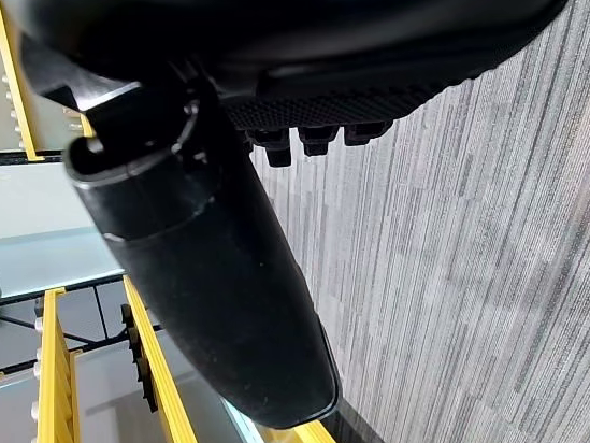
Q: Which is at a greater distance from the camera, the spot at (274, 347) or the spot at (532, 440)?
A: spot at (532, 440)
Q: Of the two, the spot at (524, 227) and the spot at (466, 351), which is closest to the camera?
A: spot at (524, 227)
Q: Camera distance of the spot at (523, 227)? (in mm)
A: 602
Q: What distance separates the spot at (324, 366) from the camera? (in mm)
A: 88
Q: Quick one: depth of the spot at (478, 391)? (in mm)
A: 699
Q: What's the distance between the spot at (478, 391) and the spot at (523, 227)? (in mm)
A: 371
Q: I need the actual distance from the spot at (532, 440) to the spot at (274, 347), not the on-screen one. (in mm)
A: 809
